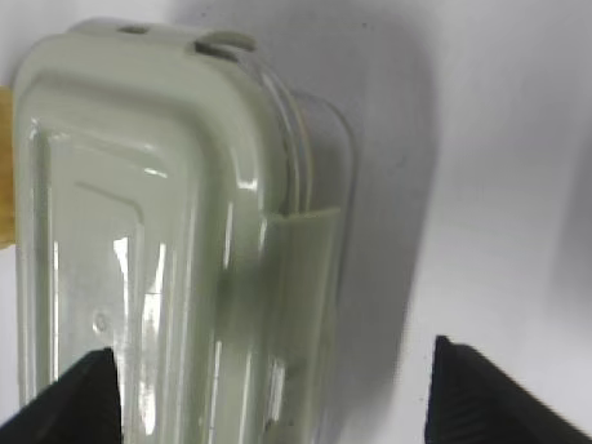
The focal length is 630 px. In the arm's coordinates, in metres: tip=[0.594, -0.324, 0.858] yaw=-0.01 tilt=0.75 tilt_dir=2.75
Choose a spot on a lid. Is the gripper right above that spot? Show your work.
Lid: pixel (177, 294)
Where the gripper would land: (440, 316)
Error right in the image ≈ -0.038 m
Error up in the image ≈ 0.012 m
Image right, in the arm's axes = (cos(yaw), sin(yaw)) = (cos(-0.01), sin(-0.01)) = (1.000, -0.010)
Image up, in the arm's axes = (-sin(yaw), cos(yaw)) = (0.010, 1.000)
Move = error right × image right + error up × image up = -0.038 × (1.000, -0.010) + 0.012 × (0.010, 1.000) = (-0.038, 0.012) m
Goal = tip + move = (0.594, -0.324) + (-0.038, 0.012) = (0.556, -0.312) m
Distance to move = √((-0.038)² + 0.012²) = 0.040 m
Lined up (within 0.02 m)? 0.040 ≥ 0.02, so no
